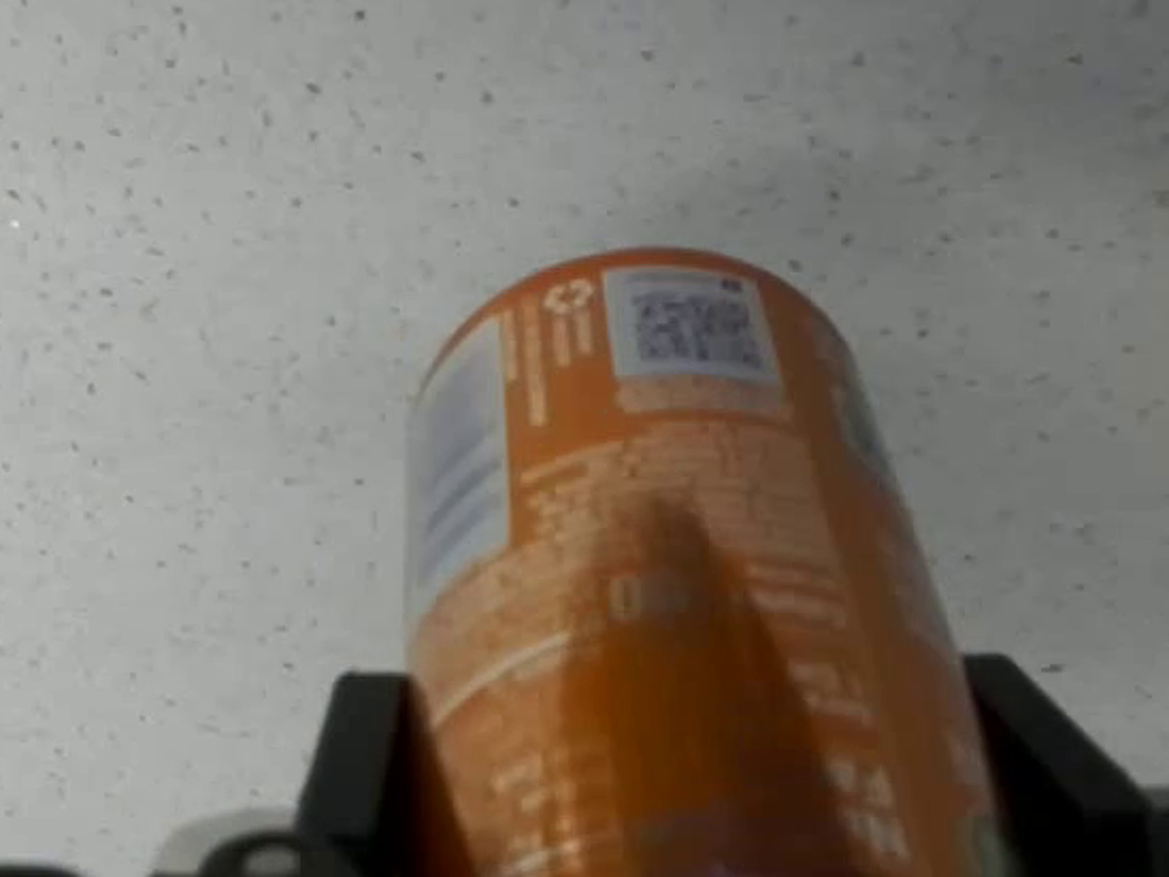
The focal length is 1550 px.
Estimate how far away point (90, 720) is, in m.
0.485
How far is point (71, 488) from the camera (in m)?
0.429
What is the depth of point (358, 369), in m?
0.395
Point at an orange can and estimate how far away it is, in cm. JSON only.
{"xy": [714, 844], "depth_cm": 12.3}
